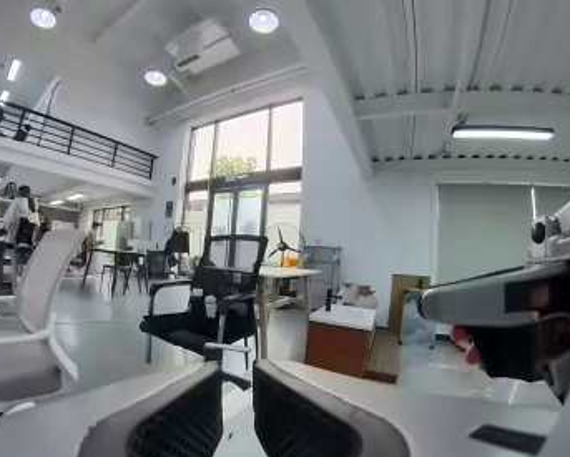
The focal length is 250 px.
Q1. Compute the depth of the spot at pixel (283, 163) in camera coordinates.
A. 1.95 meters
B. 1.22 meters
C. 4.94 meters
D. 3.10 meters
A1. C. 4.94 meters

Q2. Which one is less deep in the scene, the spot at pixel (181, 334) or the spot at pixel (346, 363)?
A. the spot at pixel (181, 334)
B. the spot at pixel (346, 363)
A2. A. the spot at pixel (181, 334)

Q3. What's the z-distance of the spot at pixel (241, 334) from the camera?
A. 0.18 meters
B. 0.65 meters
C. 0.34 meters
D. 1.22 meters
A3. D. 1.22 meters

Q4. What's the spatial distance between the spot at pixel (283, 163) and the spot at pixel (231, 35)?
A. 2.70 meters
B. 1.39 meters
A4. A. 2.70 meters

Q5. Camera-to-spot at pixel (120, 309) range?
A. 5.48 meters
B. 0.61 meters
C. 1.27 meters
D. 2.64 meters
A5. D. 2.64 meters

